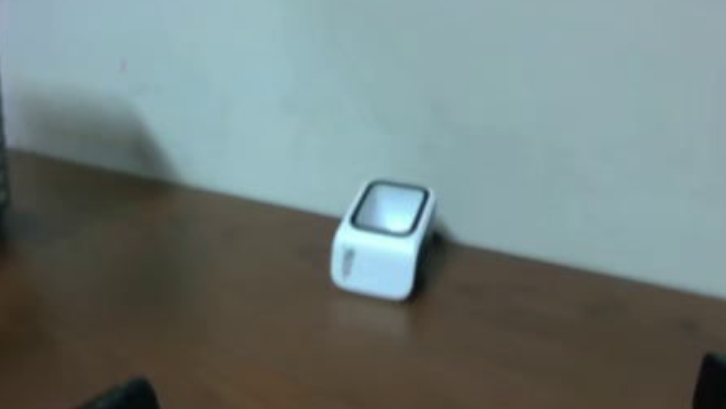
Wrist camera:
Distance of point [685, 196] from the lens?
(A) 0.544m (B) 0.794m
A
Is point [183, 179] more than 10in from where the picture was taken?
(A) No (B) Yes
B
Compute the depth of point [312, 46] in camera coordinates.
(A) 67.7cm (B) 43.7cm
A
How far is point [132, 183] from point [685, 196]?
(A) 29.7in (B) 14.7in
A
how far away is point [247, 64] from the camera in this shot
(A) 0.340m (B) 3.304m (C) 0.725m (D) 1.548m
C
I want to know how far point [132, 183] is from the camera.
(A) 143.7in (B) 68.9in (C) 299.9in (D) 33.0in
D
